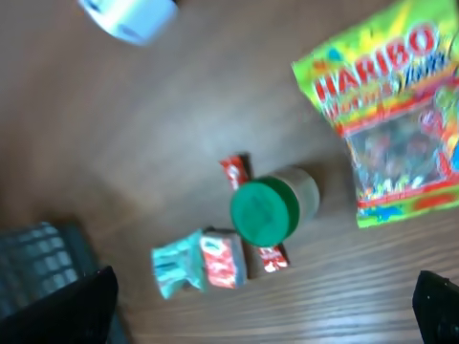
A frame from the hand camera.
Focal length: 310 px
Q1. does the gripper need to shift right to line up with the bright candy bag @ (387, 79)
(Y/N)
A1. Y

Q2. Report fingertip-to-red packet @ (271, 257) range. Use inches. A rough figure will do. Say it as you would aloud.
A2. twelve inches

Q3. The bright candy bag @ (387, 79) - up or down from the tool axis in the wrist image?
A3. up

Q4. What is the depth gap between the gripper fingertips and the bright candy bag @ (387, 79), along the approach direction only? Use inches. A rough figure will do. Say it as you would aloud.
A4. eight inches

